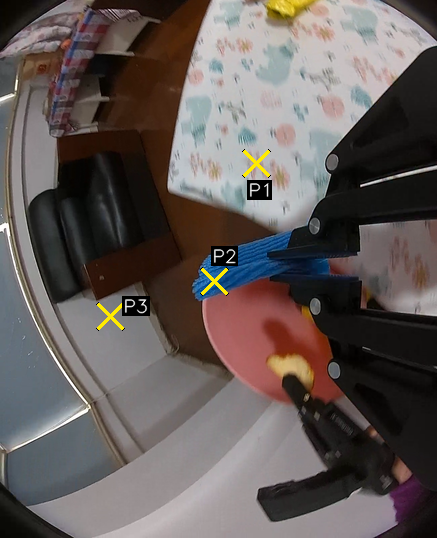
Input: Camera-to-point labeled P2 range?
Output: 12.8 centimetres
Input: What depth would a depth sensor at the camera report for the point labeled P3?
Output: 149.9 centimetres
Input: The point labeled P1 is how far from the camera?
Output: 19.5 centimetres
